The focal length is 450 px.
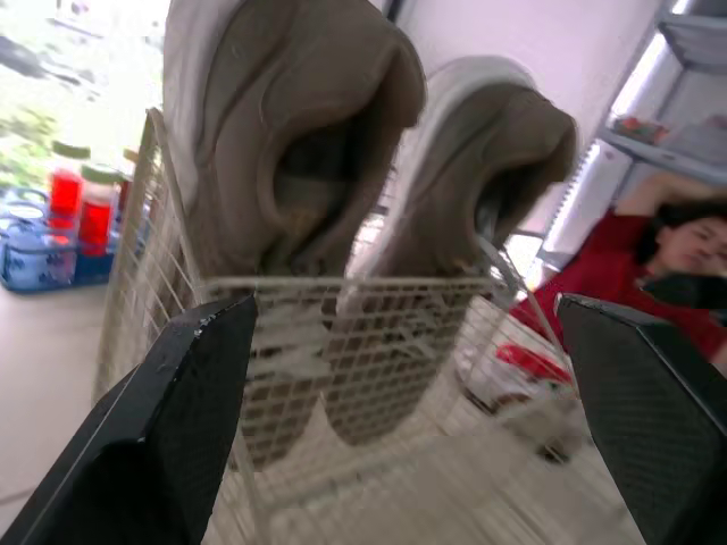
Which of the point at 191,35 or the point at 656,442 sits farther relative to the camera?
the point at 191,35

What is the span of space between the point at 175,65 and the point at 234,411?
0.145 meters

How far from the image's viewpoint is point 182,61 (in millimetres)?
165

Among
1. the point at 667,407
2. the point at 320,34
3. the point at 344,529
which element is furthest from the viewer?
the point at 344,529

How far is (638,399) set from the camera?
0.071 metres

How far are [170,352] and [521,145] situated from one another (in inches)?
8.27

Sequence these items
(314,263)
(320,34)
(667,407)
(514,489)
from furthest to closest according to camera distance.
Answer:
(514,489) → (314,263) → (320,34) → (667,407)

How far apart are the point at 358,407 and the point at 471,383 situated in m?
0.243

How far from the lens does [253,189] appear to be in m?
0.161

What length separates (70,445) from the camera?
5.7 centimetres

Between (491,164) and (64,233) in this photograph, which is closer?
(491,164)

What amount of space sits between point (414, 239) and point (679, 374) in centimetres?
19.7

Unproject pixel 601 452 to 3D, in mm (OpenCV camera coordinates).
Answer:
(45, 34, 84)

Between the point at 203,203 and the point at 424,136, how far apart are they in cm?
13.4

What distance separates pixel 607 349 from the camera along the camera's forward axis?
8.2cm

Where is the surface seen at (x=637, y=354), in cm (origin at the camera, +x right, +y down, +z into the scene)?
(4.4, 1.4, 7.2)

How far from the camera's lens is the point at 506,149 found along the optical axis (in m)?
0.229

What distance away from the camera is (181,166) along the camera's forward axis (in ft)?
0.583

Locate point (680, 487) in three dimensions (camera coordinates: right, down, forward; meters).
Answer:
(0.045, 0.031, 0.063)

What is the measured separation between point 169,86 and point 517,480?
1.415ft

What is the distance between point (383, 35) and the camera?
0.495 ft

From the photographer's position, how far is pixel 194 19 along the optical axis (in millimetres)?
156

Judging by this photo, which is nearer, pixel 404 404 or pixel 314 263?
pixel 314 263
